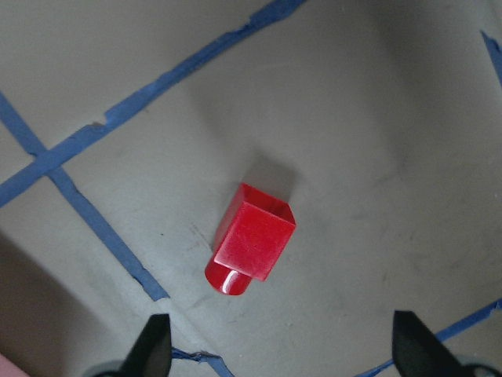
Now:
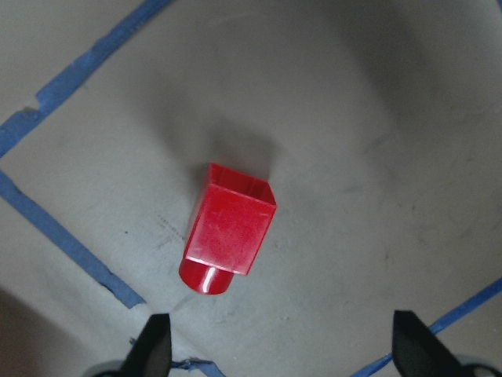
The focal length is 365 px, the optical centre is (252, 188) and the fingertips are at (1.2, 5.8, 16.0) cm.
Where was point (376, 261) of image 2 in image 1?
[375, 282]
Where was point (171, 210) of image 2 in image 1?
[202, 219]
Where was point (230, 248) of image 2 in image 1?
[253, 257]
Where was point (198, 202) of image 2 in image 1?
[229, 215]
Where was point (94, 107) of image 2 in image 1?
[151, 127]
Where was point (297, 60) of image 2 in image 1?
[323, 104]
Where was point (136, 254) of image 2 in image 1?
[168, 254]
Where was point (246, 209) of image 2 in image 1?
[270, 225]
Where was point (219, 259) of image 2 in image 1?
[242, 265]
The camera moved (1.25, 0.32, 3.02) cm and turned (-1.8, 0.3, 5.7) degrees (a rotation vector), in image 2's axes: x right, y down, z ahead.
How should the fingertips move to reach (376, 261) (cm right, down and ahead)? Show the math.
Match in image 1: (375, 282)
Lens distortion: small
Corrected for the turn = (375, 282) rotated by (1.8, -0.3, -5.7) degrees = (380, 257)
Shift in x = 380 − 376 = 4 px, too small to triangulate
Depth by eye ≈ 20.8 cm
Right of the camera = (x − centre x) × depth ÷ focal length = (376 − 252) × 20.8 ÷ 365 = 7.1 cm
Down from the camera = (y − centre y) × depth ÷ focal length = (261 − 188) × 20.8 ÷ 365 = 4.2 cm
Offset = (right, down, depth) − fingertips = (7.1, 4.2, 20.8) − (1.2, 5.8, 16.0) = (5.9, -1.6, 4.8) cm
Would the fingertips close on that exact spot? no
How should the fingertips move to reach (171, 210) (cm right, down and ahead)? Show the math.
Match in image 1: (202, 219)
Lens distortion: small
Corrected for the turn = (202, 219) rotated by (1.8, -0.3, -5.7) degrees = (203, 212)
Shift in x = 203 − 171 = 32 px
Pixels from centre = 203 − 252 = -49 px
Depth = (focal length × move right − pixels from centre × move ahead) ÷ shift = (365 × 1.25 − (-49) × 3.02) ÷ 32 = (456.25 − (-147.98)) ÷ 32 = 604.23 ÷ 32 = 18.9 cm
Right of the camera = (x − centre x) × depth ÷ focal length = (171 − 252) × 18.9 ÷ 365 = -4.2 cm
Down from the camera = (y − centre y) × depth ÷ focal length = (210 − 188) × 18.9 ÷ 365 = 1.1 cm
Offset = (right, down, depth) − fingertips = (-4.2, 1.1, 18.9) − (1.2, 5.8, 16.0) = (-5.4, -4.7, 2.9) cm
Would the fingertips close on that exact spot? no
